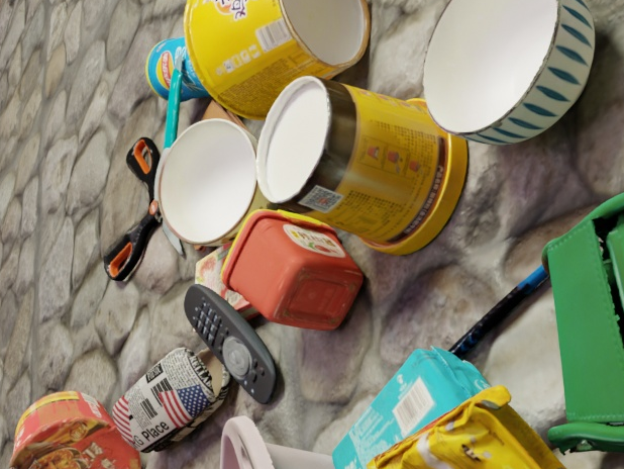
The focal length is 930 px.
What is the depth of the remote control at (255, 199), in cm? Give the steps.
Opposite edges: (154, 191), (271, 206)
Actual size across the view ≈ 11.4 cm
Size in the image = √((271 - 154)² + (206 - 191)²) = 118 px
Distance = focal length × actual size / size in the image = 930 × 11.4 / 118 = 89.8 cm
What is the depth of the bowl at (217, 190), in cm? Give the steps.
Opposite edges: (211, 118), (211, 246)
Actual size across the view ≈ 11.5 cm
Size in the image = 246 - 118 = 128 px
Distance = focal length × actual size / size in the image = 930 × 11.5 / 128 = 83.6 cm
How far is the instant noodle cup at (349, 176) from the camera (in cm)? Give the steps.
Opposite edges: (265, 117), (459, 200)
Actual size across the view ≈ 15.3 cm
Size in the image = √((459 - 265)² + (200 - 117)²) = 211 px
Distance = focal length × actual size / size in the image = 930 × 15.3 / 211 = 67.4 cm
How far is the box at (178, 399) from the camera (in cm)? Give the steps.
Opposite edges: (125, 440), (217, 358)
Actual size across the view ≈ 11.8 cm
Size in the image = √((217 - 125)² + (440 - 358)²) = 123 px
Distance = focal length × actual size / size in the image = 930 × 11.8 / 123 = 89.2 cm
